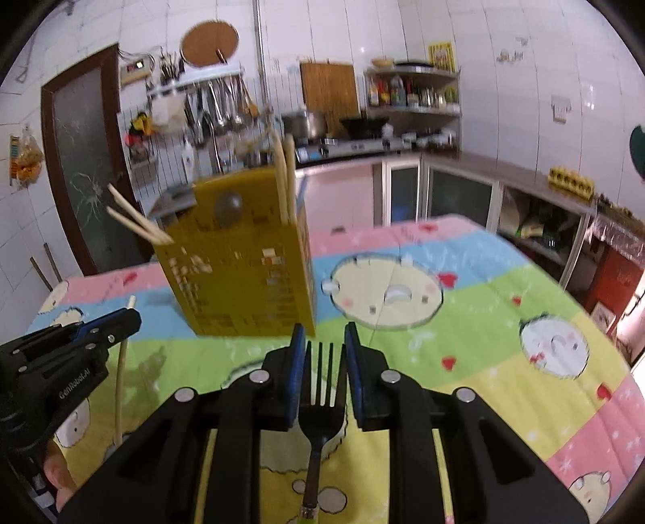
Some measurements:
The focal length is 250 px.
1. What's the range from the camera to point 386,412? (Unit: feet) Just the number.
0.2
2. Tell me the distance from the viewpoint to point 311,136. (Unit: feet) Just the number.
4.0
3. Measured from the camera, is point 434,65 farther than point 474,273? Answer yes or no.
yes
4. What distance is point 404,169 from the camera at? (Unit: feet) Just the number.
4.5
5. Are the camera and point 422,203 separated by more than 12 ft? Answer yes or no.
no
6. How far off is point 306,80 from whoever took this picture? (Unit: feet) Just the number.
4.5
